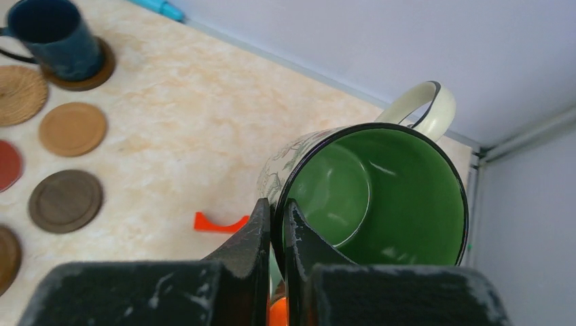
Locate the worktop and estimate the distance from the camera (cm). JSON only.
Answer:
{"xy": [204, 136], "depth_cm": 47.3}

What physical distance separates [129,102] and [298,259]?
0.49 m

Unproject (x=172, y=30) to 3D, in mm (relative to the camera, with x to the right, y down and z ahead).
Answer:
(-212, -246, 536)

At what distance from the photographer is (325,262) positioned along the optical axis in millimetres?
75

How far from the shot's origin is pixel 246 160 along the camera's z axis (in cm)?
47.1

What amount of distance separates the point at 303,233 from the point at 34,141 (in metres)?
0.50

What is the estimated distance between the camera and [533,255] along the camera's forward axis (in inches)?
16.31

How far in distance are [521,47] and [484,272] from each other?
1.155ft

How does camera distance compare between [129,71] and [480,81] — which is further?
[129,71]

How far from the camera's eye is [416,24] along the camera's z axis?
417 mm

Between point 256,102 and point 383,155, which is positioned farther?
point 256,102

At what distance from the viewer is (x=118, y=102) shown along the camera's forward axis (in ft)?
1.54

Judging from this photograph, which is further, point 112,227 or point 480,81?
point 480,81

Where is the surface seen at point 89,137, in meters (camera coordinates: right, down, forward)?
(-0.298, -0.041, 0.435)

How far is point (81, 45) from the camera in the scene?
0.41m

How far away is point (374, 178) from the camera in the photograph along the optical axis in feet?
0.64

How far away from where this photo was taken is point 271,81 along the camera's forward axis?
53.2 cm

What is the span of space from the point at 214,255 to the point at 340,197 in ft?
0.42
